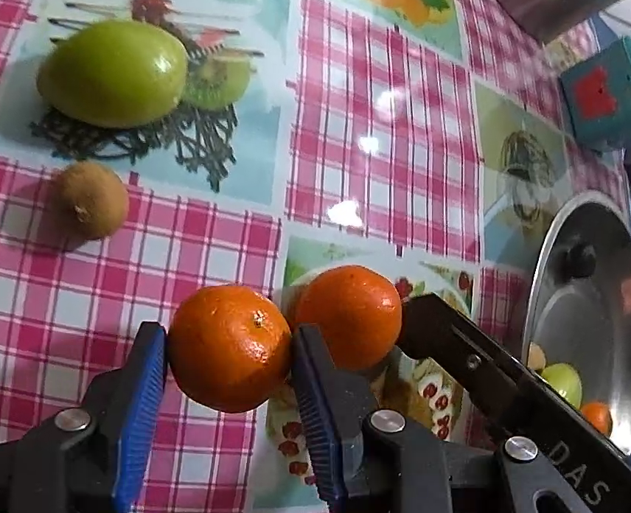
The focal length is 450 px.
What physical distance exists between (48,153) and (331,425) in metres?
0.133

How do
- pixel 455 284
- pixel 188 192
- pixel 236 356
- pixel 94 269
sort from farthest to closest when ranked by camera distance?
pixel 455 284 → pixel 188 192 → pixel 94 269 → pixel 236 356

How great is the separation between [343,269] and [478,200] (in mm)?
123

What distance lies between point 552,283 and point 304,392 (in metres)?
0.244

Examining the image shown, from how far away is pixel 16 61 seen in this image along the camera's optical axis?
0.133 metres

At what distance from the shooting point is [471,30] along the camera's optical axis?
274 millimetres

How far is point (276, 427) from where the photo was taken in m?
0.171

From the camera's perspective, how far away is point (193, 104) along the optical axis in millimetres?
169

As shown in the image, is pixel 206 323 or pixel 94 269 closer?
pixel 206 323

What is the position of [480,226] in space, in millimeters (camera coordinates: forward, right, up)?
(246, 95, 15)

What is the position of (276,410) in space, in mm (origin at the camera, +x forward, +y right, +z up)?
(172, -14, -61)

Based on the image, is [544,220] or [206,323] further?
[544,220]

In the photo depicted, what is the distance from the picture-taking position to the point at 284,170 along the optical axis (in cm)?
18.6

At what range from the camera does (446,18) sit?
0.261 m

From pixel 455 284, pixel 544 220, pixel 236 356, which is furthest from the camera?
pixel 544 220

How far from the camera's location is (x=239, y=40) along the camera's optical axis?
0.183 m

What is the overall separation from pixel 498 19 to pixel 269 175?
0.254m

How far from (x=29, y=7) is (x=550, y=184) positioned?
331 millimetres

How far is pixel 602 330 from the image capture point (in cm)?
32.0

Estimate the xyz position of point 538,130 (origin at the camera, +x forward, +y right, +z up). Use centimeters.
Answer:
(29.8, 16.9, 8.7)

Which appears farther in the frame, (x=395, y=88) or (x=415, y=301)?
(x=395, y=88)

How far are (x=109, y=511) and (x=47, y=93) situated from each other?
131mm

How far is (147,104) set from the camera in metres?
0.135
